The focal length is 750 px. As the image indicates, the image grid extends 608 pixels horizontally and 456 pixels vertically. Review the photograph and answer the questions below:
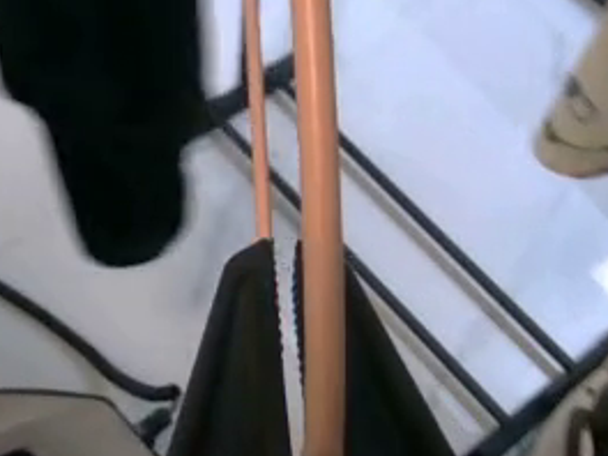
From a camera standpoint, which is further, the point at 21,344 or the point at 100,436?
the point at 21,344

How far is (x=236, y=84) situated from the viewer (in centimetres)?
135.6

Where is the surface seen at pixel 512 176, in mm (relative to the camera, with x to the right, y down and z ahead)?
(353, -87, 1338)

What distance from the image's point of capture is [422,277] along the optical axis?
1227 millimetres

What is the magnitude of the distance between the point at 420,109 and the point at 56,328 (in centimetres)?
74.1

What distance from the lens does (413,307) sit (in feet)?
3.939

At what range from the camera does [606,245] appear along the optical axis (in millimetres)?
1293

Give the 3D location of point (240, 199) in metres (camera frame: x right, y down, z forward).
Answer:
(-0.107, -0.048, 1.255)

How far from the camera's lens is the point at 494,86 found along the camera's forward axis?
1429mm

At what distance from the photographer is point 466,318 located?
1.199 metres

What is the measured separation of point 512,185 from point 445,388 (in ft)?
1.281

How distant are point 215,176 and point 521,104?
0.571 meters

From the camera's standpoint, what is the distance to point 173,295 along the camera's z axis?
1166 mm

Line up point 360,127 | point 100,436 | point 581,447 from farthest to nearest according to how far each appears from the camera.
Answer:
point 360,127, point 100,436, point 581,447

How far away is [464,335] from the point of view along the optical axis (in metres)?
1.186

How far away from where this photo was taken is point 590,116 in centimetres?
65.6

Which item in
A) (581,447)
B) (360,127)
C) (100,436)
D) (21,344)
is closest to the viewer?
(581,447)

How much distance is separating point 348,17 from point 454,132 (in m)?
0.308

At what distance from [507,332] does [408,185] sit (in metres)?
0.296

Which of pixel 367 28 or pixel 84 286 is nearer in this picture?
pixel 84 286

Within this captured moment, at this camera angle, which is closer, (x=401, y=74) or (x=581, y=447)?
(x=581, y=447)

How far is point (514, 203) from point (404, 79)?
30.6 centimetres

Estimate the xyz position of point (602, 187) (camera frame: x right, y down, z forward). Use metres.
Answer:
(0.504, -0.066, 1.344)
